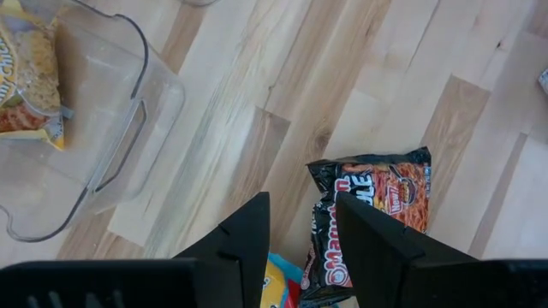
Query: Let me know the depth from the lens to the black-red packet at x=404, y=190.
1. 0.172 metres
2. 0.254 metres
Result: 2.
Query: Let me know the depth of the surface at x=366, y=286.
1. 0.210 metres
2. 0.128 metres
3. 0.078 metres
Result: 3.
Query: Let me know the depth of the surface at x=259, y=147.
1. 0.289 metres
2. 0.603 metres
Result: 1.
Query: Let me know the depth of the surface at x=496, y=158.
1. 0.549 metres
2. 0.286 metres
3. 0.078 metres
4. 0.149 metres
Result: 2.
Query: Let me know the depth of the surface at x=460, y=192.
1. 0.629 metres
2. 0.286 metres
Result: 2.
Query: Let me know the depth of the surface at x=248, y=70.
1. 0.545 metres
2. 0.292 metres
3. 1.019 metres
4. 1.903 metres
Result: 2.
